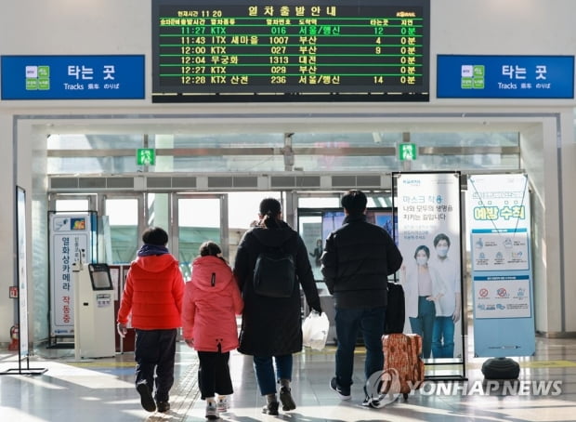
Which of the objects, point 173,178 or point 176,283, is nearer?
point 176,283

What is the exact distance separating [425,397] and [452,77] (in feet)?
18.4

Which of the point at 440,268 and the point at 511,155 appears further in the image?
the point at 511,155

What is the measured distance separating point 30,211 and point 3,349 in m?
1.84

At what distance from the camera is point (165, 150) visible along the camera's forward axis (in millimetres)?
13320

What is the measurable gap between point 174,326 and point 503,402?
259cm

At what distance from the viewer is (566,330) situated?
1233 centimetres

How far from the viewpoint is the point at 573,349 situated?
10.8 metres

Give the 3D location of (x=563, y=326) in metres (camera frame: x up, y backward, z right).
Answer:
(-1.58, -12.34, 3.77)

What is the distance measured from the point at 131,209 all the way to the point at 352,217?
6944mm

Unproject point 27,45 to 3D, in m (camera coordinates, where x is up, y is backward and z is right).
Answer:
(2.12, -11.55, -3.34)

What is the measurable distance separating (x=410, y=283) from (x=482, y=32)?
16.9 feet

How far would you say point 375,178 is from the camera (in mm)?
13078

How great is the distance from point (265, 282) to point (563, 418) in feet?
7.47

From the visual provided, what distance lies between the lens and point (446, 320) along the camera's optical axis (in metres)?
7.84

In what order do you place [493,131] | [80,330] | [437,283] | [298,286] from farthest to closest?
[493,131]
[80,330]
[437,283]
[298,286]

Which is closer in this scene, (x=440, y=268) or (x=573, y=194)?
(x=440, y=268)

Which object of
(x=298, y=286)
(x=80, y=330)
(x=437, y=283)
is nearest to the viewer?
(x=298, y=286)

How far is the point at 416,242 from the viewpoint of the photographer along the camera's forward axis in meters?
7.88

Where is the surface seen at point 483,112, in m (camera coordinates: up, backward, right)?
(1.32, -12.00, 2.60)

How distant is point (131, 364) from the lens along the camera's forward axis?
33.1ft

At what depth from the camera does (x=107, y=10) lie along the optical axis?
11.6 m

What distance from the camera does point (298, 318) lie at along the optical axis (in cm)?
654
